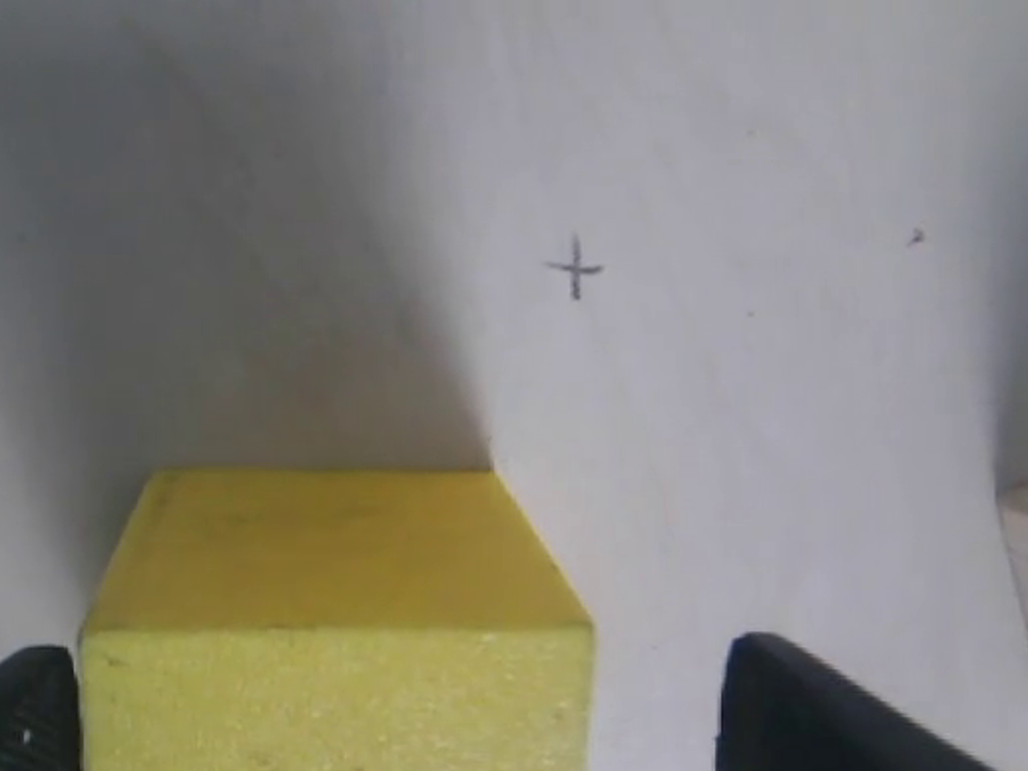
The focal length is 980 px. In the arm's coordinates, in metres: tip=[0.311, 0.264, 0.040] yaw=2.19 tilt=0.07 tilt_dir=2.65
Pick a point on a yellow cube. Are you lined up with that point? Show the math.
Yellow cube: pixel (337, 768)
Spot straight below the gripper: (402, 714)
Error right in the picture ≈ -0.008 m
Error up in the picture ≈ -0.004 m
Picture right, in the arm's axes = (cos(yaw), sin(yaw)) = (cos(2.19), sin(2.19)) = (-0.580, 0.814)
Picture up, in the arm's axes = (-sin(yaw), cos(yaw)) = (-0.814, -0.580)
Move = error right × picture right + error up × picture up = -0.008 × (-0.580, 0.814) + (-0.004) × (-0.814, -0.580) = (0.008, -0.004) m
Target = tip + move = (0.311, 0.264) + (0.008, -0.004) = (0.319, 0.260) m
Distance to move = √(0.008² + (-0.004)²) = 0.009 m
Lined up (within 0.02 m)? 0.009 < 0.02, so yes
